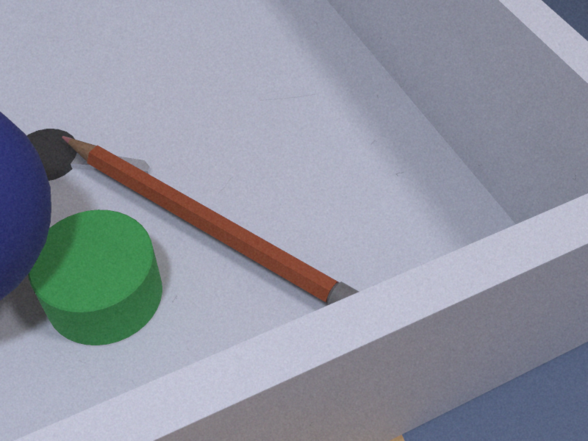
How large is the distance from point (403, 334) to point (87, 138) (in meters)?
0.177

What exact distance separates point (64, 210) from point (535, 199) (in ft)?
0.553

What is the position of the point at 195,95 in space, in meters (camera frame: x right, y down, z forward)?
(-0.041, -0.053, 0.308)

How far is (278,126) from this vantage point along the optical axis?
0.976 ft

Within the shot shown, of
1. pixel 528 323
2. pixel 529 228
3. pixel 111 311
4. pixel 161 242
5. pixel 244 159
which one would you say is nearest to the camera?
pixel 529 228

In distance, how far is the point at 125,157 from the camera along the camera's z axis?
283 millimetres

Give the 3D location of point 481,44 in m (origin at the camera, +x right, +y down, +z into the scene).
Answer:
(0.063, -0.059, 0.248)

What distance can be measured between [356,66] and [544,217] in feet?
0.521

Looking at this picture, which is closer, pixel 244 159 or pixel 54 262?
pixel 54 262

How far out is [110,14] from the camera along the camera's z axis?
13.41 inches

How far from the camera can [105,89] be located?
31.0cm

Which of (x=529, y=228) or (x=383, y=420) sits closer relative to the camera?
(x=529, y=228)

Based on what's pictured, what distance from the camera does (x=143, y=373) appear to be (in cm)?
23.2

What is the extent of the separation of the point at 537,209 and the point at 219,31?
16.5 centimetres

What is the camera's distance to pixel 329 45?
328mm

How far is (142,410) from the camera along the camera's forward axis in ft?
0.488

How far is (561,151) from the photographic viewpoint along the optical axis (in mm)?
230
